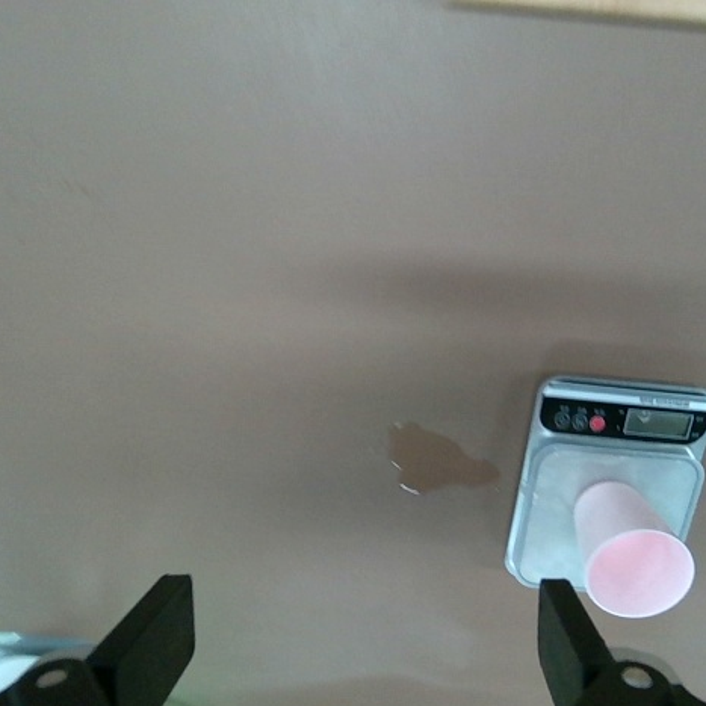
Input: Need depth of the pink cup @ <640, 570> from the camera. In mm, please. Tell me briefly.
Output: The pink cup @ <640, 570> is at a depth of 415 mm.
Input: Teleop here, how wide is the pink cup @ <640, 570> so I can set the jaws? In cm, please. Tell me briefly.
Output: The breadth of the pink cup @ <640, 570> is about 7.1 cm.
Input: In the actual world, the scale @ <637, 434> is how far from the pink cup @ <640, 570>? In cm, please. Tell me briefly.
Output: The straight-line distance between the scale @ <637, 434> and the pink cup @ <640, 570> is 11.3 cm.
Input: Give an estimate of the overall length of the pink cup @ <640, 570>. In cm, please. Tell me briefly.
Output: A ruler laid along the pink cup @ <640, 570> would read about 10.3 cm.
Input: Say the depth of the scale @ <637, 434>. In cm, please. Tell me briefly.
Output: From the lens, the scale @ <637, 434> is about 48.0 cm away.
